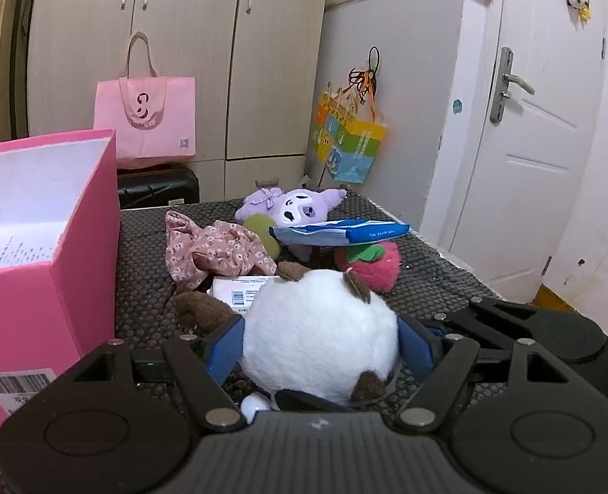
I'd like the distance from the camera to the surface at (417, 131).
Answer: 79.2 cm
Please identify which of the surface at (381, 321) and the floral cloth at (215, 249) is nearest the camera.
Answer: the surface at (381, 321)
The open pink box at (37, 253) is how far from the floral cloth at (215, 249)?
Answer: 21.4 cm
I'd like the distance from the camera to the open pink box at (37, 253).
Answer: 26.4 cm
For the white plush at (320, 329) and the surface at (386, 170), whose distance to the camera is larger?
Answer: the surface at (386, 170)
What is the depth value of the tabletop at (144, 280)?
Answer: 27.0 cm
